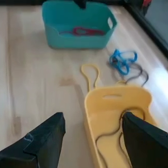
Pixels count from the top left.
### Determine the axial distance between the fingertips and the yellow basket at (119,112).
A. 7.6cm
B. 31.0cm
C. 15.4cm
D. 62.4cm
C

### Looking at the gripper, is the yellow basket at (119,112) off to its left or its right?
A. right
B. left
A

